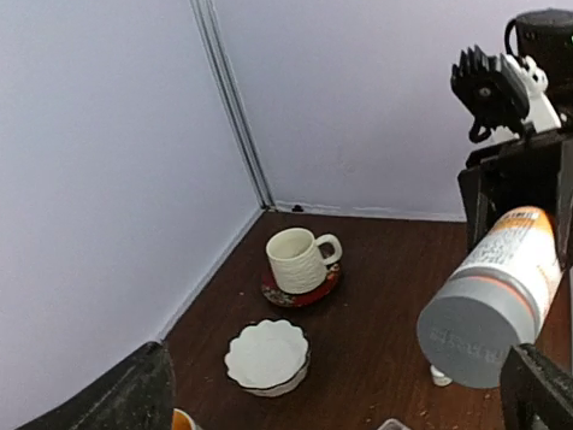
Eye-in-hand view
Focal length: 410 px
The distance separating the grey cap from the fingertips is 82 mm.
